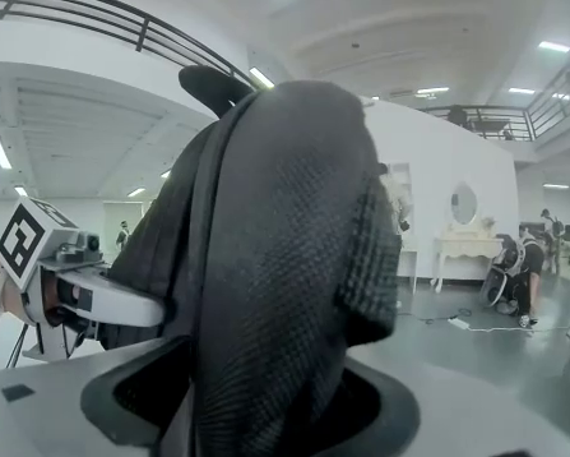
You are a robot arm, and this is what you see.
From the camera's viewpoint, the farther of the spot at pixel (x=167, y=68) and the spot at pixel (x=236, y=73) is the spot at pixel (x=236, y=73).
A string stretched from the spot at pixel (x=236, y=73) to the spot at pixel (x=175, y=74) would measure one hundred thirty-six centimetres.
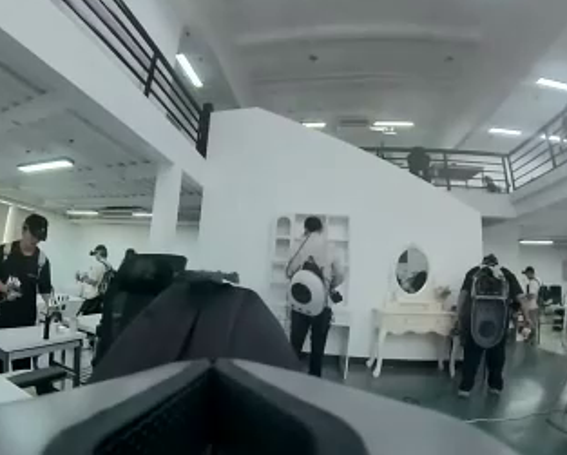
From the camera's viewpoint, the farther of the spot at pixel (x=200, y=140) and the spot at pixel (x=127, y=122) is the spot at pixel (x=200, y=140).
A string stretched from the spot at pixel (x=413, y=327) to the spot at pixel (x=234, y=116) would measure three hundred sixty centimetres.
